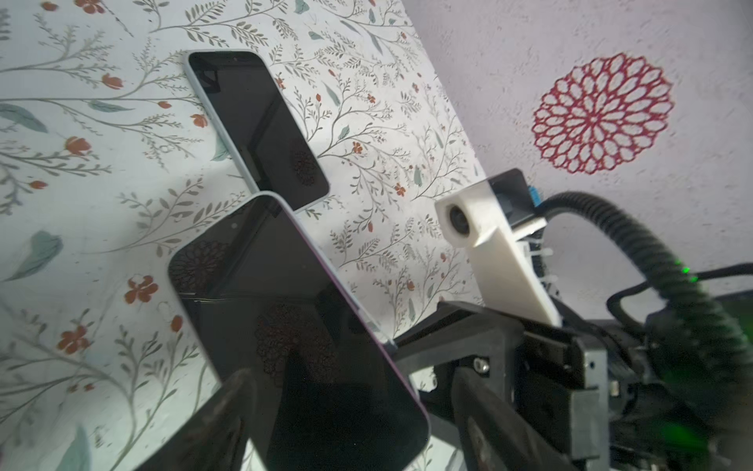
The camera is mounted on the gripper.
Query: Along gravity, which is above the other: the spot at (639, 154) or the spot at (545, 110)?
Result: The spot at (639, 154) is higher.
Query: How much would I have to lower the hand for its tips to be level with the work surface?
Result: The drop is 0.127 m.
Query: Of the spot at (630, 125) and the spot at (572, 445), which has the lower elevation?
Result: The spot at (572, 445) is lower.
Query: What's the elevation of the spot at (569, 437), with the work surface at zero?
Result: It's 0.156 m up.
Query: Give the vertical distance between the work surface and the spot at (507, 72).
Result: It's 0.085 m up.
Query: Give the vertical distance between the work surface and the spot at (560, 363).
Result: It's 0.159 m up.
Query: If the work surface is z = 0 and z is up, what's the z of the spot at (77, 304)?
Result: It's 0.000 m up.
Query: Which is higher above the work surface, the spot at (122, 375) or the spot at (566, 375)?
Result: The spot at (566, 375) is higher.
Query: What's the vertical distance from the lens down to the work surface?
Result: It's 0.214 m up.
